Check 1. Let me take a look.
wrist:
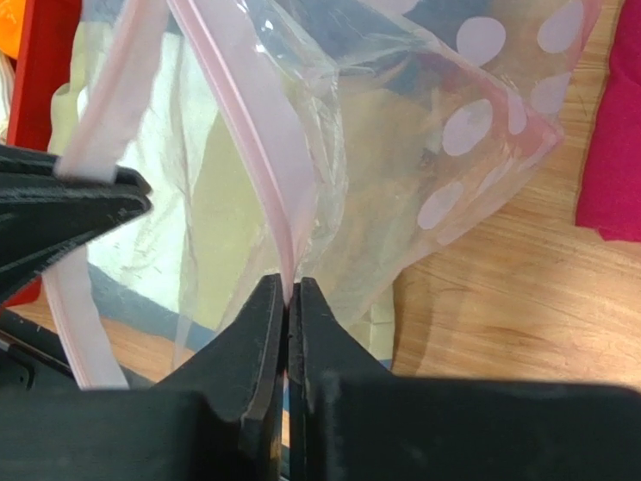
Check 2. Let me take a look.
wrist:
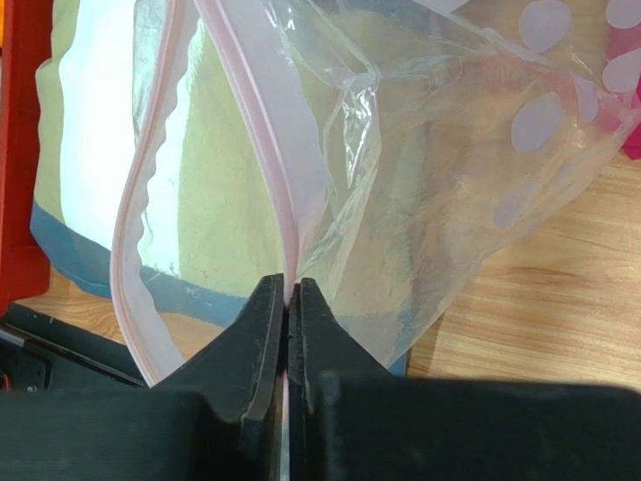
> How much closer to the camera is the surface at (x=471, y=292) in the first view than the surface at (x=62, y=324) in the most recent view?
0.162m.
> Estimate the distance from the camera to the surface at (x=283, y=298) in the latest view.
Around 0.128m.
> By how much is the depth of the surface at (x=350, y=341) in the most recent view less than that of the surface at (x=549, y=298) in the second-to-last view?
0.337m.
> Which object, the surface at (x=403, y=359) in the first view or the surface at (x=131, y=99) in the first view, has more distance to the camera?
The surface at (x=403, y=359) in the first view.
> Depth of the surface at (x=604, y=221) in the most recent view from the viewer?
Around 0.396m.
